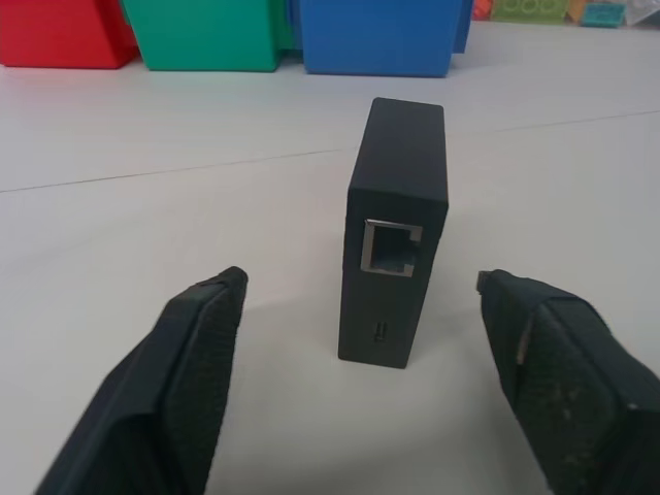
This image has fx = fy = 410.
* **grip width for the small black box:** 21mm
* **physical length of the small black box:** 79mm
* **the small black box camera distance:** 84mm
